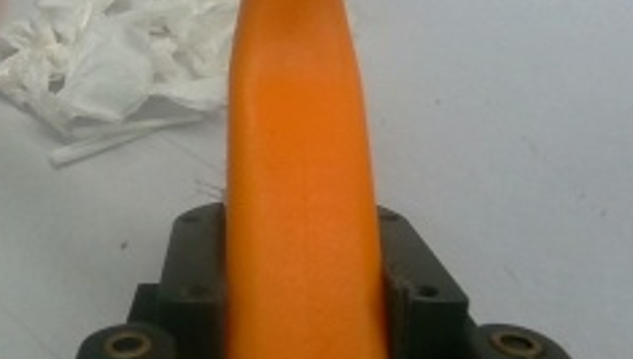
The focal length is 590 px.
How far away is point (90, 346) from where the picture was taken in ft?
0.22

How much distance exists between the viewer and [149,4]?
0.833 ft

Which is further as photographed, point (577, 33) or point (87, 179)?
point (577, 33)

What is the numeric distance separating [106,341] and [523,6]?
277 millimetres

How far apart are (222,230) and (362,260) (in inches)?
0.98

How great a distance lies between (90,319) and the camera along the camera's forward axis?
7.38 inches

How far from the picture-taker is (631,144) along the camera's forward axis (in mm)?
250

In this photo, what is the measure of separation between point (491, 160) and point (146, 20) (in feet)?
0.50

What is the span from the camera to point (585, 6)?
29.9 centimetres

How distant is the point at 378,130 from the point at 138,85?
0.10 m

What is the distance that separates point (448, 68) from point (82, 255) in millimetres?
173

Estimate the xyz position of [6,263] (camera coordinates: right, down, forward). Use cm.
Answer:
(-11.2, 3.0, 19.7)

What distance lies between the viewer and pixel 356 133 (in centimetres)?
10.1

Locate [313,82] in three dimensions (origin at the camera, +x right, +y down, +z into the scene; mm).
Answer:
(-1, -17, 108)

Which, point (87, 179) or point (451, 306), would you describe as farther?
point (87, 179)

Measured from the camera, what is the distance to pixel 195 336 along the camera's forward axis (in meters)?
0.07

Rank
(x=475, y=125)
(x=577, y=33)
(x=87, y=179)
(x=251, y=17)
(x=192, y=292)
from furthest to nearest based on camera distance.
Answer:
(x=577, y=33)
(x=475, y=125)
(x=87, y=179)
(x=251, y=17)
(x=192, y=292)

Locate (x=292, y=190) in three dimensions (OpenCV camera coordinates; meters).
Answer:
(-0.004, 0.002, 0.093)

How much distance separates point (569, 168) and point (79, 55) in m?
0.20

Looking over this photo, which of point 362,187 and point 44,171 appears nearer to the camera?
point 362,187

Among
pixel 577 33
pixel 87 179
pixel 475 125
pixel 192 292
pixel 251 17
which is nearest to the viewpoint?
pixel 192 292

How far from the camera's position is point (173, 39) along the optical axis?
0.25 m

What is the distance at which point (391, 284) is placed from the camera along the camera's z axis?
3.27 inches
